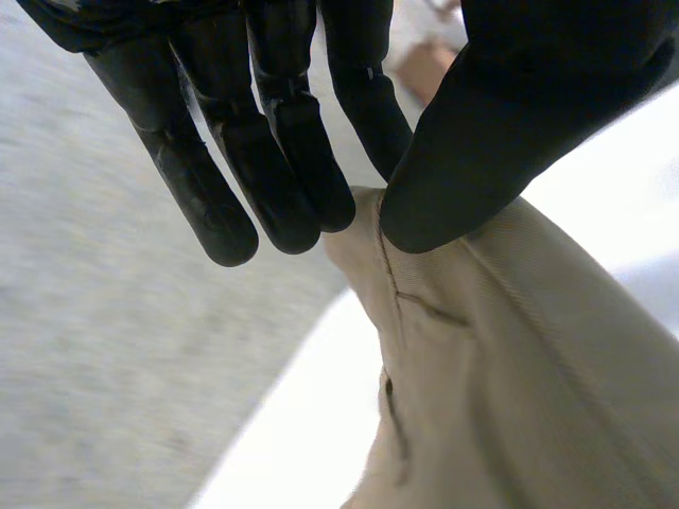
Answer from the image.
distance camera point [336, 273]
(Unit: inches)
38 inches from the camera.

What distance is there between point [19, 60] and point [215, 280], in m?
About 0.51 metres.

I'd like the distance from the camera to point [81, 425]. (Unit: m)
Depth: 0.55 metres.

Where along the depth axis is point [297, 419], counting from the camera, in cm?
It's about 58 centimetres away.

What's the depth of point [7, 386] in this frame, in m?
Close to 0.52 metres.

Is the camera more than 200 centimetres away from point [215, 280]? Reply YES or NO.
NO

